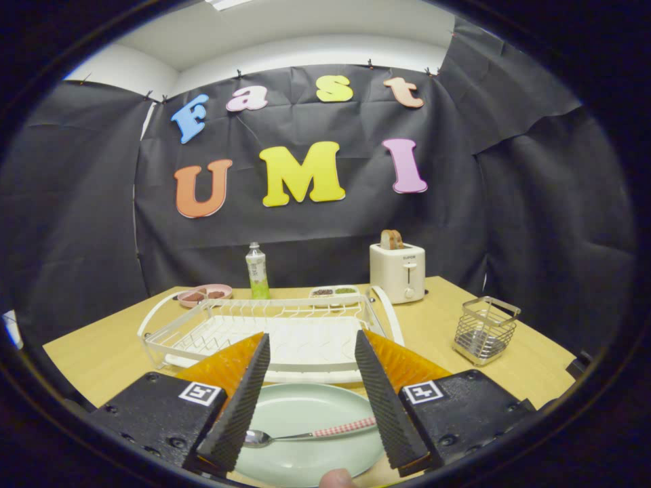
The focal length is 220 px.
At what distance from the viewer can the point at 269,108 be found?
83.9cm

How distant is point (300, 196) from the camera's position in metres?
0.87

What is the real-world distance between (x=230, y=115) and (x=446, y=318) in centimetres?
126.3

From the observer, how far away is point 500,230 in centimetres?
74.4

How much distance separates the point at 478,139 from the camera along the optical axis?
2.446 feet

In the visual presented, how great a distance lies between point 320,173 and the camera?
86.8 cm

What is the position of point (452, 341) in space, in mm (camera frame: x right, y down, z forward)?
(237, 201, 311)

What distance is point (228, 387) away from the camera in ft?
0.23

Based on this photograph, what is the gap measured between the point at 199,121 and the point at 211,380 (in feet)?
4.13

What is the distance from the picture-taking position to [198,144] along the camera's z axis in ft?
2.72

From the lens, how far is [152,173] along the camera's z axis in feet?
2.69

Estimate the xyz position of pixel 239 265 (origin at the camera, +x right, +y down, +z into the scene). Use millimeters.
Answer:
(-364, 102, 870)

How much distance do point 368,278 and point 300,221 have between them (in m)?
0.39

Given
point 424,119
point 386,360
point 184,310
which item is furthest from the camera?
point 424,119

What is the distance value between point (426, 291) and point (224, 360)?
67.6 centimetres

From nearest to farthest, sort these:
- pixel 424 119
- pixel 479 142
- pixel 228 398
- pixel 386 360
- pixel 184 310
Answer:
pixel 228 398 → pixel 386 360 → pixel 184 310 → pixel 479 142 → pixel 424 119

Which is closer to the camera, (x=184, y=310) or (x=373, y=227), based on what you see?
(x=184, y=310)

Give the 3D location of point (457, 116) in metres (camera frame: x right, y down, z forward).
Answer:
(0.738, -0.806, 0.821)

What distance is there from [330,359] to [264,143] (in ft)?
3.12

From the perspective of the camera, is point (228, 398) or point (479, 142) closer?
point (228, 398)

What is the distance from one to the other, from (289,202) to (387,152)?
508 mm

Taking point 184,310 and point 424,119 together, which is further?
point 424,119

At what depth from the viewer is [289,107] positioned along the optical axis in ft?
2.77
